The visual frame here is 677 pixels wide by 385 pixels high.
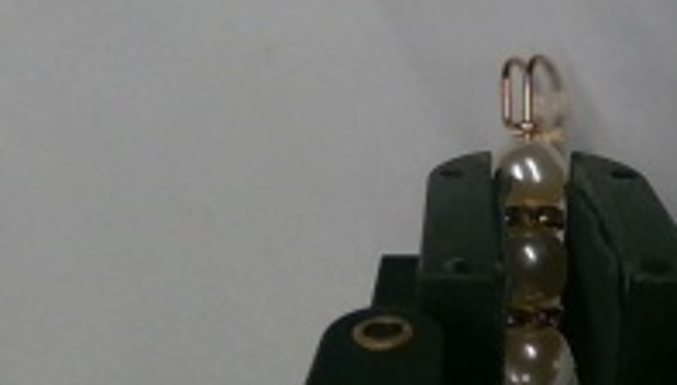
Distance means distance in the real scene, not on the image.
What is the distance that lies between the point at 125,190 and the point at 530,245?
86 mm

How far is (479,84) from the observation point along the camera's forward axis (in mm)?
133

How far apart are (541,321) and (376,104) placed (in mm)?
61

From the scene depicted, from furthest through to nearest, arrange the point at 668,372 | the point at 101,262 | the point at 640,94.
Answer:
the point at 101,262
the point at 640,94
the point at 668,372

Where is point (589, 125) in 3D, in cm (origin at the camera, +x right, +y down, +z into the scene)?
(4.4, -1.2, 12.5)

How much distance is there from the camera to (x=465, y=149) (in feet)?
0.426

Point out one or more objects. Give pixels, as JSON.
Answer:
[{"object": "gold wire clasp", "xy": [510, 94]}]

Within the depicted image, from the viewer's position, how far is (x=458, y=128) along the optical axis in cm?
13.2

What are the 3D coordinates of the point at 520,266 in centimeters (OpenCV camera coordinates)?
(2.2, 0.9, 8.8)

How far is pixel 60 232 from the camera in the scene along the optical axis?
0.149 meters

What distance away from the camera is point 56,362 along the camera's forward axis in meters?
0.142

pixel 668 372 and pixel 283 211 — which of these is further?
pixel 283 211

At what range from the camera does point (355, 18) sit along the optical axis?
0.143 metres

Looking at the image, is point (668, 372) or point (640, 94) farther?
point (640, 94)

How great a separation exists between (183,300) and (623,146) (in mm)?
82

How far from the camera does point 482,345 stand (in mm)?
72

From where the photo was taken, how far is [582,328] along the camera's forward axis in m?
0.081
